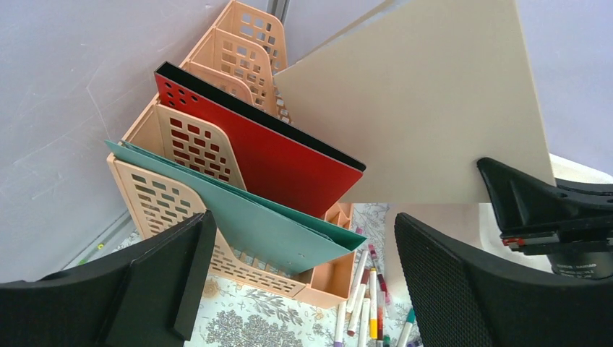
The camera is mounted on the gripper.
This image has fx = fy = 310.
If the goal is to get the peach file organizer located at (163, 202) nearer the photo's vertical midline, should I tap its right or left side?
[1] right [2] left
[2]
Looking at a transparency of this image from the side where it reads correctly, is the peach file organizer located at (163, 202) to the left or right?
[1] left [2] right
[1]
